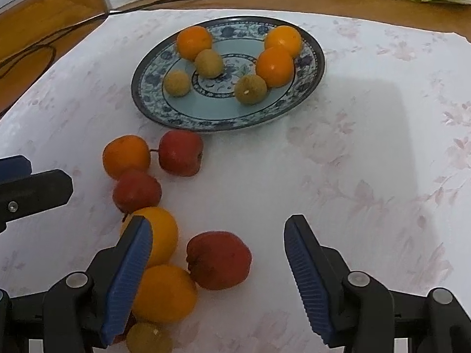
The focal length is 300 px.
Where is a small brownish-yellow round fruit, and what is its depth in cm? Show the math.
Position in the image: (250, 90)
Edge pixels: (239, 101), (261, 78)
Size in pixels = √((261 - 239)² + (101 - 78)²) = 32 px
Actual size ≈ 2.5 cm
Distance from the camera = focal length · actual size / size in pixels = 300 · 2.5 / 32 = 23.4 cm
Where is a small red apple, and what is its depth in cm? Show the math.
Position in the image: (179, 150)
Edge pixels: (177, 175), (183, 130)
Size in pixels = √((183 - 177)² + (175 - 130)²) = 45 px
Actual size ≈ 3.0 cm
Distance from the camera = focal length · actual size / size in pixels = 300 · 3.0 / 45 = 20.0 cm
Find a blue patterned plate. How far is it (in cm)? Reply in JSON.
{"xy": [209, 108], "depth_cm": 24.7}
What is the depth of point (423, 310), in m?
0.062
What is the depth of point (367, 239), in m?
0.158
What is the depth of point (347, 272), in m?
0.080
